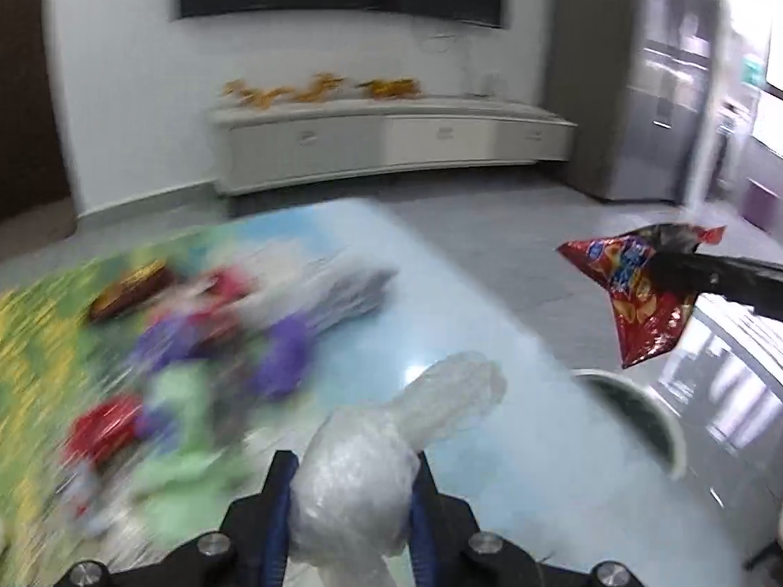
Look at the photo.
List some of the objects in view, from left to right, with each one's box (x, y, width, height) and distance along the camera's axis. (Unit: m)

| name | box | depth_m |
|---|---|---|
| purple plastic wrapper | [131, 316, 68, 58] | 0.279 |
| red plastic wrapper | [149, 266, 104, 62] | 0.335 |
| white TV cabinet | [210, 97, 365, 98] | 1.449 |
| purple plastic wrapper | [251, 313, 62, 87] | 0.289 |
| red plastic wrapper | [557, 223, 168, 144] | 0.182 |

